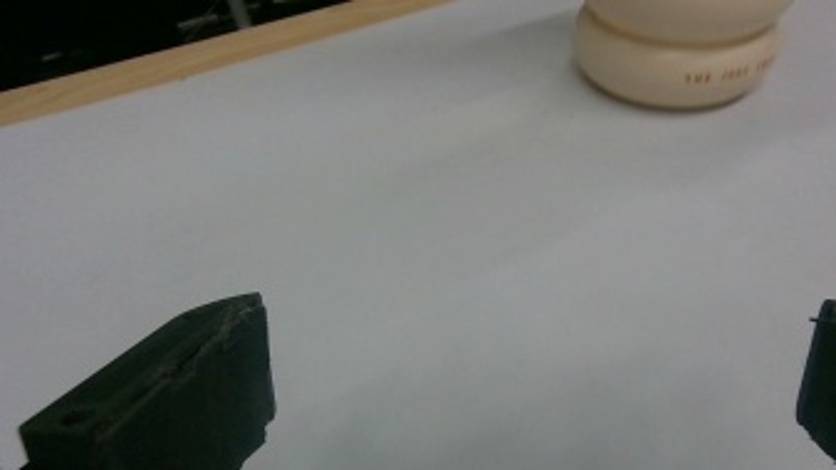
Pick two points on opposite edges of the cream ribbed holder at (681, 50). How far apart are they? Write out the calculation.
Real size: about 9.6 cm
Edge pixels: (575, 54), (775, 54)
Size in the image = 775 - 575 = 200 px
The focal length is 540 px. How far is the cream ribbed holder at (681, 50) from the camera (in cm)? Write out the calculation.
Depth = focal length * real size / size in the image = 540 * 9.6 / 200 = 25.9 cm
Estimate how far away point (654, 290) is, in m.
0.194
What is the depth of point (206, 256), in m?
0.214
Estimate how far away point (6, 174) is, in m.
0.256
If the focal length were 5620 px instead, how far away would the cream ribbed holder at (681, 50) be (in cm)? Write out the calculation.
Depth = focal length * real size / size in the image = 5620 * 9.6 / 200 = 269.8 cm
